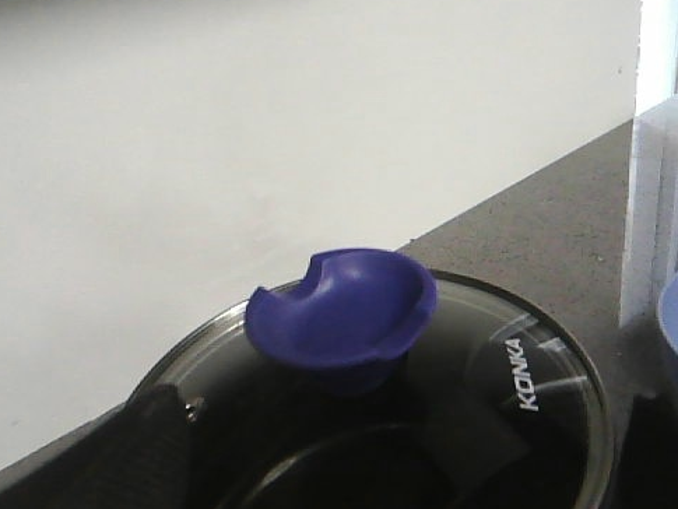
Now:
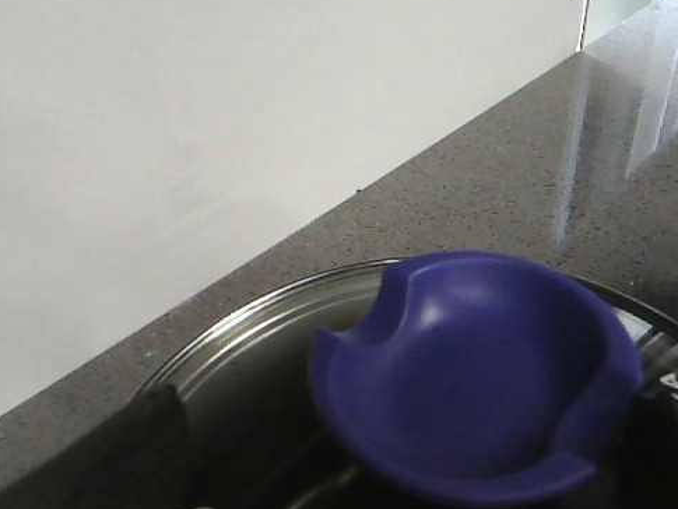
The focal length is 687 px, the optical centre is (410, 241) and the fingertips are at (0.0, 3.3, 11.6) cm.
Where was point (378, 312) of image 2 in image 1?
[304, 279]
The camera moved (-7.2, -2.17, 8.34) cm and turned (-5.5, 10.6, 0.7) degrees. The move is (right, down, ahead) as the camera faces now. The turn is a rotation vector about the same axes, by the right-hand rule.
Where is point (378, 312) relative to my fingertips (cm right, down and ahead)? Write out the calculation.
In image 1: (304, 279)
Lens distortion: small
With the camera's turn undone = (304, 279) rotated by (5.5, -10.6, -0.7) degrees = (169, 215)
Shift in x = 169 - 378 = -209 px
Pixels from centre = 169 - 410 = -241 px
Depth = (focal length · move right - pixels from centre · move ahead) / shift = (687 · (-7.2) - (-241) · 8.34) / (-209) = (-4946.4 - (-2009.94)) / (-209) = -2936.46 / (-209) = 14.1 cm
Right of the camera = (x - centre x) · depth / focal length = (378 - 410) · 14.1 / 687 = -0.7 cm
Down from the camera = (y - centre y) · depth / focal length = (312 - 241) · 14.1 / 687 = 1.5 cm
From the fingertips = (right, down, depth) - fingertips = (-0.7, 1.5, 14.1) - (0.0, 3.3, 11.6) = (-0.7, -1.8, 2.5) cm
Between the fingers? no
